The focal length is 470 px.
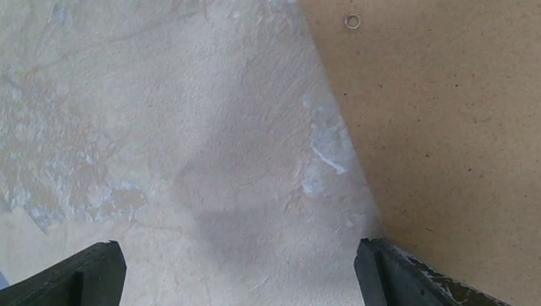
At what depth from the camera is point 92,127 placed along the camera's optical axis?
0.596 feet

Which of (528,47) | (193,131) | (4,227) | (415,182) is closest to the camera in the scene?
(528,47)

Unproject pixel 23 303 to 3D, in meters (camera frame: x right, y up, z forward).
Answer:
(-0.048, -0.029, 0.091)

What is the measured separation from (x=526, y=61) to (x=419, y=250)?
0.062 meters

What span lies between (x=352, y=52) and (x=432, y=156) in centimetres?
3.7

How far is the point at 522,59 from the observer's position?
4.58 inches

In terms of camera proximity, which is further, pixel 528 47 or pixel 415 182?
pixel 415 182

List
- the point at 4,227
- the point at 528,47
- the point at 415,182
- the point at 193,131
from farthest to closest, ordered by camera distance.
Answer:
the point at 4,227, the point at 193,131, the point at 415,182, the point at 528,47

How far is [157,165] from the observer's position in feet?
0.574

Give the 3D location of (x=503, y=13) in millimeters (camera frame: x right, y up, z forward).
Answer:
(56, 34, 115)

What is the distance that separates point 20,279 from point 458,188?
0.715ft

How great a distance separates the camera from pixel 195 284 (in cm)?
18.9

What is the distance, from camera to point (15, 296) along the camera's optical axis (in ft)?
0.310

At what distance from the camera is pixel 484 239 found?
0.135 m

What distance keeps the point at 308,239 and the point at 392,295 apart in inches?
1.55

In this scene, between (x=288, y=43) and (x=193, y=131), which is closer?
(x=288, y=43)

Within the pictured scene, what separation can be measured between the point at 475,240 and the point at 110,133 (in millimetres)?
132

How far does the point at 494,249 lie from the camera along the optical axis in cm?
13.5

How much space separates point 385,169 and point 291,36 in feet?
0.157

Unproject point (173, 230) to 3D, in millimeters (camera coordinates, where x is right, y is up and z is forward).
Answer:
(-38, -31, 183)

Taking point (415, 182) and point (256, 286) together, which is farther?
point (256, 286)

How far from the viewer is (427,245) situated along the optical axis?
0.469 feet

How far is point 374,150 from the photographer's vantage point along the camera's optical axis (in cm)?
13.9
